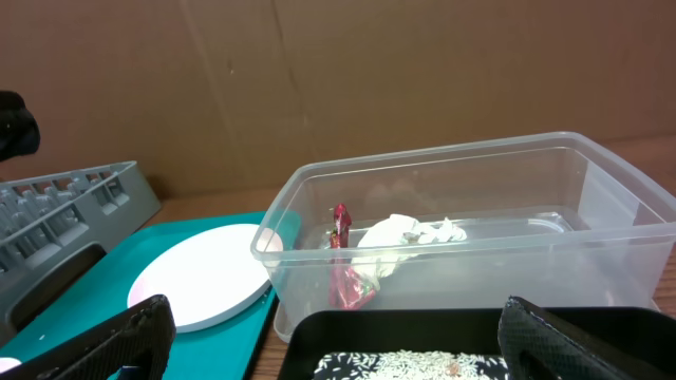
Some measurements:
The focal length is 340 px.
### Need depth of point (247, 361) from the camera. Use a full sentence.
Point (247, 361) has a depth from the camera of 0.296 m.

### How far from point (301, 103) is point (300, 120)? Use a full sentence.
The actual distance between point (300, 120) and point (301, 103) is close to 0.030 m.

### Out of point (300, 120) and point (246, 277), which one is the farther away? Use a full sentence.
Between point (300, 120) and point (246, 277), the object deeper in the scene is point (300, 120).

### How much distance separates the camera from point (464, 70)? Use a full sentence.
Looking through the camera, point (464, 70) is about 0.531 m away.

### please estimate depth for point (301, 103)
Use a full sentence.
The camera is separated from point (301, 103) by 0.591 m.

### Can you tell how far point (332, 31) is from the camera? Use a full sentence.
The range from the camera to point (332, 31) is 0.531 m.

